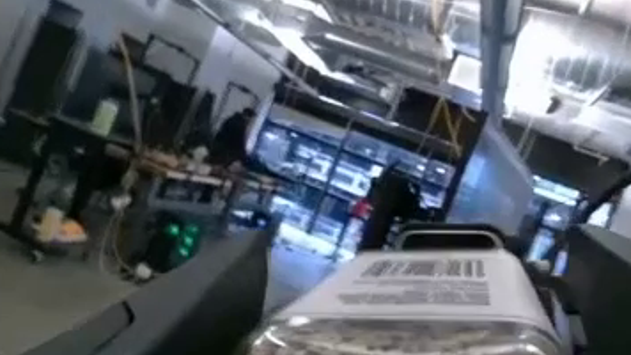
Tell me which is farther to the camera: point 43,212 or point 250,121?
point 250,121

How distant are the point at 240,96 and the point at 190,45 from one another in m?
0.639

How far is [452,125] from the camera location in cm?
506.4

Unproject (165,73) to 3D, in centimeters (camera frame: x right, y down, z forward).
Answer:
(-128.4, -90.3, 503.6)

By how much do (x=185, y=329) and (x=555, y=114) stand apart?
5.112 metres

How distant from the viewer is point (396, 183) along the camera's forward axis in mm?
1048

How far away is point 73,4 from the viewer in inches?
203.62

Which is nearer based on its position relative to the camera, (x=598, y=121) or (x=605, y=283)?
(x=605, y=283)

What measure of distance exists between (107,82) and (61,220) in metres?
1.068

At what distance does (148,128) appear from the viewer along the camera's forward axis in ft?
15.438

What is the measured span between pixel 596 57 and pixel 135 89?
136.16 inches

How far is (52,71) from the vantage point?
4437 mm

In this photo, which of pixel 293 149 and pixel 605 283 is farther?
pixel 293 149

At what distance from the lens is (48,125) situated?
430.8cm

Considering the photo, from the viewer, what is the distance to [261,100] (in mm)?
5220

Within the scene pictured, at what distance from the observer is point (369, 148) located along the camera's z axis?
16.805 feet

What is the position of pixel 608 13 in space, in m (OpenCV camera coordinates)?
(1.864, -1.039, 3.440)

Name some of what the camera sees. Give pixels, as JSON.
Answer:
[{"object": "spice jar", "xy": [401, 336]}]
